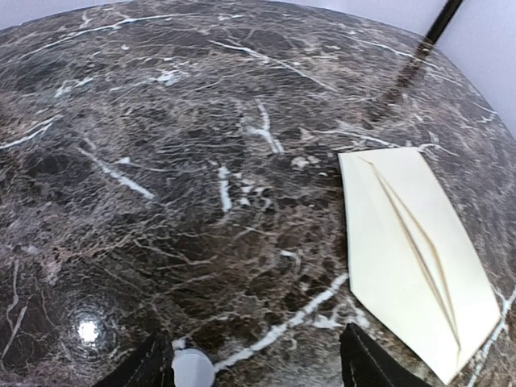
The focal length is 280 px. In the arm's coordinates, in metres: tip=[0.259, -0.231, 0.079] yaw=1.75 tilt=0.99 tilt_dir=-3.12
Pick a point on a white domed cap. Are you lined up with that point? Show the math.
White domed cap: at (194, 370)
Spot straight below the gripper: (231, 344)
Gap right in the image ≈ -0.022 m
Gap up in the image ≈ -0.016 m
Image right, in the arm's axes = (cos(yaw), sin(yaw)) = (cos(1.75), sin(1.75)) = (-0.178, 0.984)
Image up, in the arm's axes = (-sin(yaw), cos(yaw)) = (-0.984, -0.178)
Move = gap right × image right + gap up × image up = -0.022 × (-0.178, 0.984) + (-0.016) × (-0.984, -0.178) = (0.020, -0.019) m
Goal = tip + move = (0.259, -0.231) + (0.020, -0.019) = (0.279, -0.250) m
Length of the move = √(0.020² + (-0.019)²) = 0.028 m
Lined up (within 0.02 m)? 0.028 ≥ 0.02, so no
